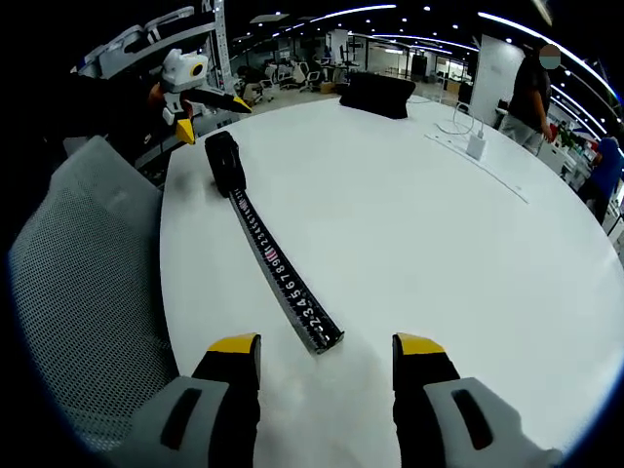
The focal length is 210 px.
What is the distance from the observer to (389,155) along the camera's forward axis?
0.333 m

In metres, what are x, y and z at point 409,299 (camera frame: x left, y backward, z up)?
(-0.080, -0.167, -0.054)

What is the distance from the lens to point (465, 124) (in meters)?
0.531

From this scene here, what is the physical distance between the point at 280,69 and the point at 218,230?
5.470 m

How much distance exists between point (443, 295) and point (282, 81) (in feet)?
17.945

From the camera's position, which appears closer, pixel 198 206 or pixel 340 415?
pixel 340 415

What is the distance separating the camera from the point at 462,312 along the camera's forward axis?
0.151 m

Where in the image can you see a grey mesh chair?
(89,283)

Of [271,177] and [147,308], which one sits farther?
[271,177]

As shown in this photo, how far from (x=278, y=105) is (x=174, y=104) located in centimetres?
378.0

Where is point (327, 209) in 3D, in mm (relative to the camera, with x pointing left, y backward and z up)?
(-9, -247, 37)

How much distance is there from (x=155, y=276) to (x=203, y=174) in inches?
8.54

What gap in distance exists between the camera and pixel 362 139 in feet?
1.248

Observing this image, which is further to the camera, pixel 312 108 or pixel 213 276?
pixel 312 108

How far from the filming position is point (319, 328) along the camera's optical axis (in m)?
0.145

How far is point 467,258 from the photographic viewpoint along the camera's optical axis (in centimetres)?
18.8

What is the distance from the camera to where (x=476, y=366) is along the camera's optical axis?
0.380 feet

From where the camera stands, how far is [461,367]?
0.390 feet
